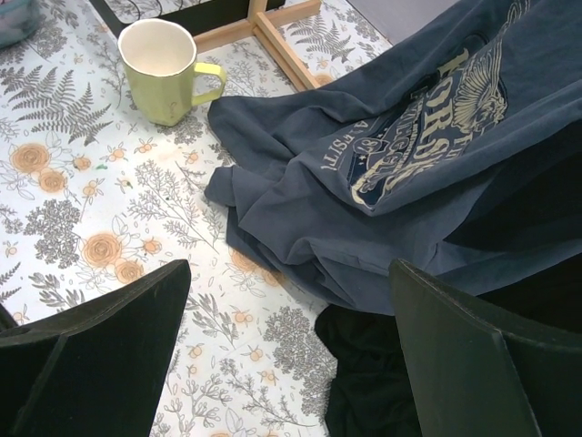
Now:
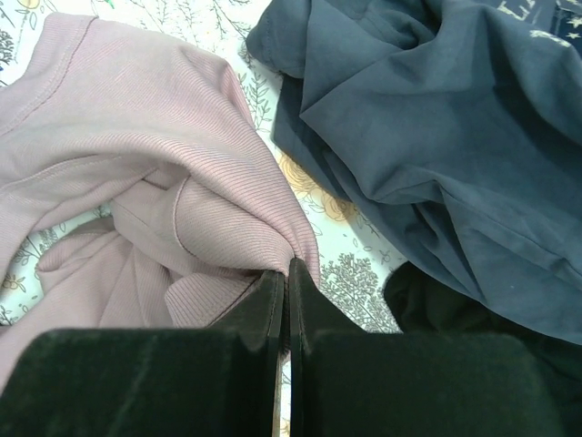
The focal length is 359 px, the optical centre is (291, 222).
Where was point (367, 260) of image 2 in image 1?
[299, 309]
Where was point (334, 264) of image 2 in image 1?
[277, 314]
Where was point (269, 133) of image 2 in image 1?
[224, 239]
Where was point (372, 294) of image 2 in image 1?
[307, 332]
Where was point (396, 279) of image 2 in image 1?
[320, 319]
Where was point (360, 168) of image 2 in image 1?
[275, 247]
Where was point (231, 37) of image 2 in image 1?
[196, 192]
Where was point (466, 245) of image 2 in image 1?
[328, 269]
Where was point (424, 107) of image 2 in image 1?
[295, 207]
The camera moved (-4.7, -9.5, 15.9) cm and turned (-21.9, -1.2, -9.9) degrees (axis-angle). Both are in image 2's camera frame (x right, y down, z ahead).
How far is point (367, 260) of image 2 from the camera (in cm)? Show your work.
In image 1: (299, 309)
Lens distortion: small
Corrected for the turn = (299, 309) rotated by (21.9, 1.2, 9.9) degrees = (303, 171)
Parallax in y = 171 - 260 = -89 px
Pixels from centre = 171 - 222 = -51 px
Depth = (focal length * move down - pixels from centre * move ahead) / parallax = (359 * (-9.5) - (-51) * 15.9) / (-89) = (-3410.5 - (-810.9)) / (-89) = -2599.6 / (-89) = 29.2 cm
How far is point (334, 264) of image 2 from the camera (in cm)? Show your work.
In image 1: (277, 314)
Lens distortion: small
Corrected for the turn = (277, 314) rotated by (21.9, 1.2, 9.9) degrees = (281, 172)
Parallax in y = 172 - 264 = -92 px
Pixels from centre = 172 - 222 = -50 px
Depth = (focal length * move down - pixels from centre * move ahead) / parallax = (359 * (-9.5) - (-50) * 15.9) / (-92) = (-3410.5 - (-795)) / (-92) = -2615.5 / (-92) = 28.4 cm
